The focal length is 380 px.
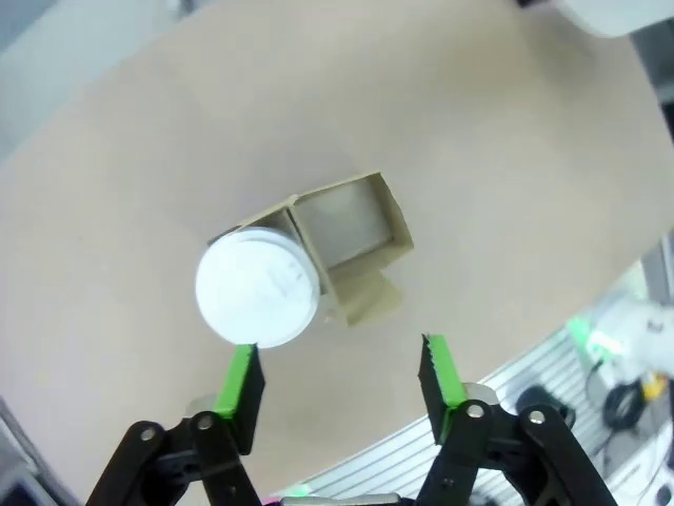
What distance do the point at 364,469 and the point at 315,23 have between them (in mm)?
723

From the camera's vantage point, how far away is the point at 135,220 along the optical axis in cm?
40.9

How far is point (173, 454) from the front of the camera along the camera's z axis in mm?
90

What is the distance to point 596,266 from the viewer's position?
1.575 feet

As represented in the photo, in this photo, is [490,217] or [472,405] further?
[490,217]

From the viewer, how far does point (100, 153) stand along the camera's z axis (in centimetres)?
39.3

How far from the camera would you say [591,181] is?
0.462 m

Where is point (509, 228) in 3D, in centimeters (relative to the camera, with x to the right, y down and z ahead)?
(22.1, -3.9, 45.6)

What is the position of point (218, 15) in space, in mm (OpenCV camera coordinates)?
(-144, -296, 385)

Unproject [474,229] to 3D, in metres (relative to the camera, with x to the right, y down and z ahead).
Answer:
(0.170, -0.036, 0.452)

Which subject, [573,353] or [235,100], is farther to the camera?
[573,353]

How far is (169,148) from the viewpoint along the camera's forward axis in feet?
1.322

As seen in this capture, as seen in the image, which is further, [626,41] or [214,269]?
[626,41]

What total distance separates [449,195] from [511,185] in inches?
3.56

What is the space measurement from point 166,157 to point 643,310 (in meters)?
0.859

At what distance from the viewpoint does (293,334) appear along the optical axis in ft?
0.873

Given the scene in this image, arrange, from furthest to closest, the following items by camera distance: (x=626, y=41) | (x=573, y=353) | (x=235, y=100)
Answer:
(x=573, y=353)
(x=626, y=41)
(x=235, y=100)

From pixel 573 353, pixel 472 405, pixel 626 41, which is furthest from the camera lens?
pixel 573 353

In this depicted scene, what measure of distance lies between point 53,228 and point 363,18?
47.3cm

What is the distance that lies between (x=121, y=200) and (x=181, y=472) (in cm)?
39.9

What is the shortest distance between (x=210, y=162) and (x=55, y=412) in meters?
0.434

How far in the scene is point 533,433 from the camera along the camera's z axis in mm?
87

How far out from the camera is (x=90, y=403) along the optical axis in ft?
1.407
